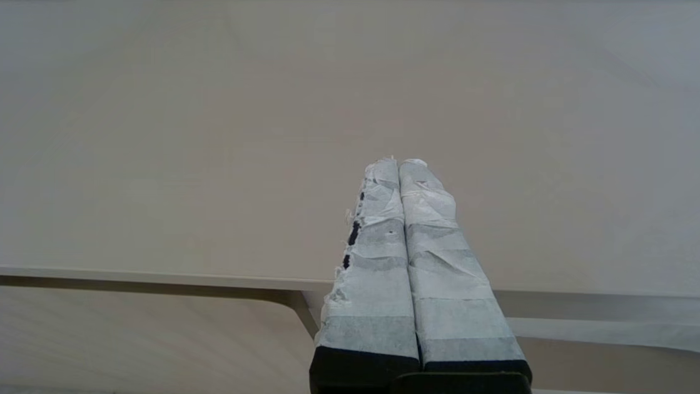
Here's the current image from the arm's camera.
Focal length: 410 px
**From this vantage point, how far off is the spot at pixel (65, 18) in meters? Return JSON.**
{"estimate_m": 0.383}

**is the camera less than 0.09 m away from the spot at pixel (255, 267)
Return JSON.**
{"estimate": false}

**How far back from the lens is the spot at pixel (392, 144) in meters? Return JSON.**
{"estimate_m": 0.276}

